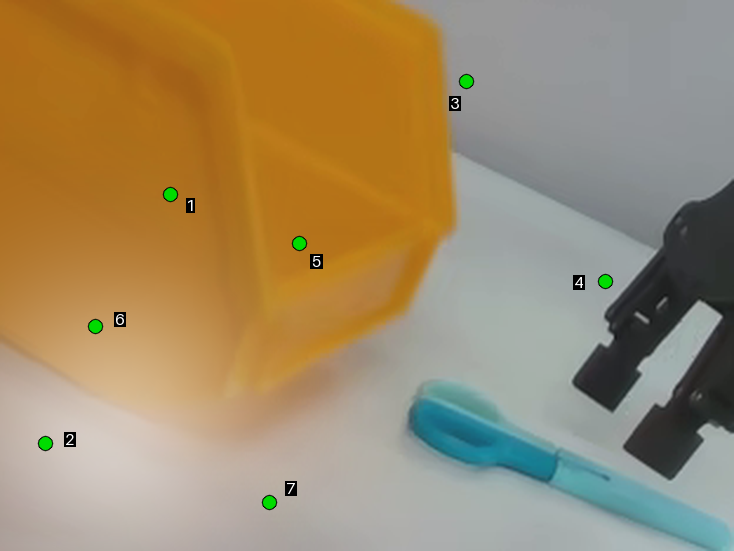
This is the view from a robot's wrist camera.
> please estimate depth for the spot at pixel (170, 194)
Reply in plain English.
In this image, the depth of the spot at pixel (170, 194) is roughly 39.2 cm.
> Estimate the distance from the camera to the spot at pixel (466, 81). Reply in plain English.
From the lens, the spot at pixel (466, 81) is about 82.7 cm away.
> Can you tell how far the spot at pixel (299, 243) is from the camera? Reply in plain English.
The spot at pixel (299, 243) has a depth from the camera of 51.4 cm.
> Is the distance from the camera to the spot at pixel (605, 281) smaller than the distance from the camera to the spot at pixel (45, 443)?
No.
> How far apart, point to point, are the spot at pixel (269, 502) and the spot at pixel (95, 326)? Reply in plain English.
The 3D distance between the spot at pixel (269, 502) and the spot at pixel (95, 326) comes to 7.2 cm.
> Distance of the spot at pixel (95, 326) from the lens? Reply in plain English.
The estimated depth of the spot at pixel (95, 326) from the camera is 42.0 cm.
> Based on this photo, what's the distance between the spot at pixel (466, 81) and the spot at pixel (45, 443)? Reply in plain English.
The vector from the spot at pixel (466, 81) to the spot at pixel (45, 443) has a length of 47.6 cm.
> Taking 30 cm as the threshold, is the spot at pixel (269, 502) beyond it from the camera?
Yes.
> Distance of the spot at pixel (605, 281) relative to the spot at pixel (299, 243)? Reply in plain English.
As the crow flies, the spot at pixel (299, 243) to the spot at pixel (605, 281) is 23.5 cm.
